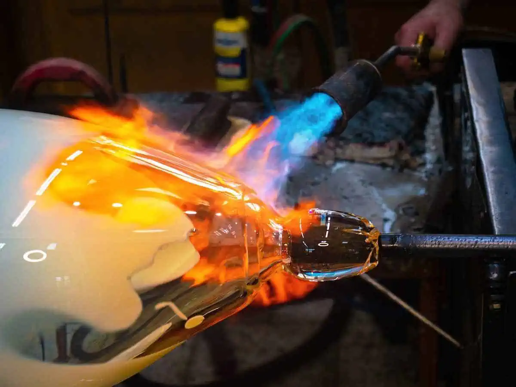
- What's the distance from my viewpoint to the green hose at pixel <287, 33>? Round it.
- approx. 70 inches
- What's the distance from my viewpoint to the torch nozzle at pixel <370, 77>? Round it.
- approx. 50 inches
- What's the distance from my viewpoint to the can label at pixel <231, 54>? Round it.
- approx. 74 inches
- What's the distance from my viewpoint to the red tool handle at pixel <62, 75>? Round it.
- approx. 65 inches
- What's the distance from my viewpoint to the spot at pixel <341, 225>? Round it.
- approx. 39 inches
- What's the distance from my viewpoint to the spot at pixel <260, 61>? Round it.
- approx. 75 inches
